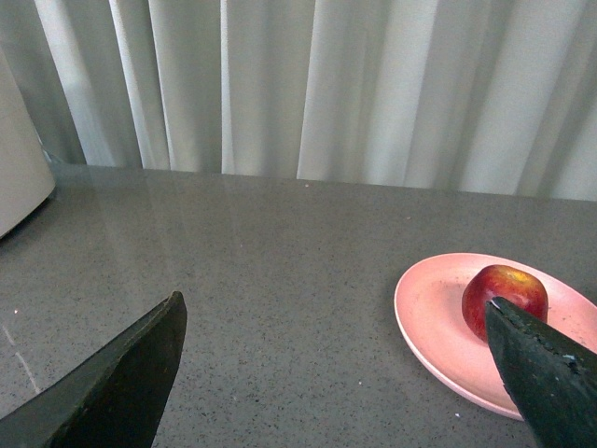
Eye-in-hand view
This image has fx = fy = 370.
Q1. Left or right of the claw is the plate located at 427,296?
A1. Right

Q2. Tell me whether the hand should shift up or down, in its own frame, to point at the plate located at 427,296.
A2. Down

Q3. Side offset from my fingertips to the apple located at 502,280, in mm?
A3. 196 mm to the right

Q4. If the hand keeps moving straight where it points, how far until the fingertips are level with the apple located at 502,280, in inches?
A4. Around 8.5 in

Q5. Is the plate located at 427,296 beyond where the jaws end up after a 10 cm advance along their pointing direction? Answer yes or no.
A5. Yes

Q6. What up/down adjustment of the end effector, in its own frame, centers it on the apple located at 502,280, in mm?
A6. 160 mm down

